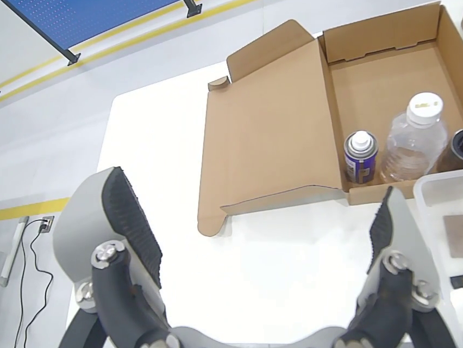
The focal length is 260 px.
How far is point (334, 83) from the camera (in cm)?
51.1
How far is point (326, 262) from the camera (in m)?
0.395
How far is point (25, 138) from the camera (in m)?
2.259
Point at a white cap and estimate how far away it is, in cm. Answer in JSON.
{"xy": [426, 107], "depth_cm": 24.8}
